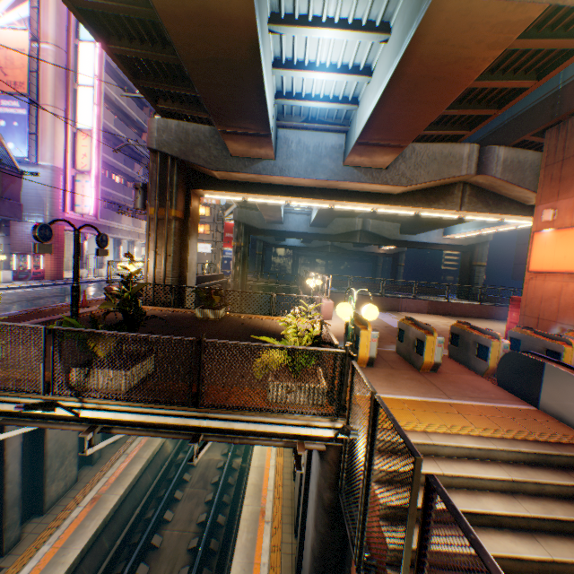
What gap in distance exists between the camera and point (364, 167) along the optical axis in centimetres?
1405

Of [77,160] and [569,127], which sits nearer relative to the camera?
[569,127]

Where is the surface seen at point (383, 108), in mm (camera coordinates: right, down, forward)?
(2997, -5534, 8922)

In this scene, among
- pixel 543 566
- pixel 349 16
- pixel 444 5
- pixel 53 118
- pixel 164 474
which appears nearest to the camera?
pixel 543 566

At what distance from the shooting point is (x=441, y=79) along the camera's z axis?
738 cm

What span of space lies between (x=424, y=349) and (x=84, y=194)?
28364 millimetres

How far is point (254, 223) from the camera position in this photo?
35.8 meters

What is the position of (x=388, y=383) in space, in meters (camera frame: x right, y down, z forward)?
(2.41, 2.28, 6.80)

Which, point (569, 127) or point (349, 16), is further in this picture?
point (569, 127)

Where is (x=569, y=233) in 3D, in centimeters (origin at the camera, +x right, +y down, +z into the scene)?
(987, -186, 1001)

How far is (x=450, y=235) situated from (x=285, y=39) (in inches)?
1263

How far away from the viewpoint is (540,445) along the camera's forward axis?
470 cm

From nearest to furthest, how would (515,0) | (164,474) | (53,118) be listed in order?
(515,0) → (164,474) → (53,118)

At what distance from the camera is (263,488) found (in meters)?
11.3

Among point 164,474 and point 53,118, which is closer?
point 164,474

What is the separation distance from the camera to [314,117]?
508 inches

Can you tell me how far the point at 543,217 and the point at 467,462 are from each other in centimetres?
1078

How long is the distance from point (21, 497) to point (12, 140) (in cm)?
2505

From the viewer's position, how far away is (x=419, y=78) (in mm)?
7414

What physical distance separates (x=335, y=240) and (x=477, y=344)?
30.2 metres

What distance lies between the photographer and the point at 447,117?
12086 millimetres

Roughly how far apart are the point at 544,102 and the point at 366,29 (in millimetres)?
9439

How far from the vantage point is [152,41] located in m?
9.20
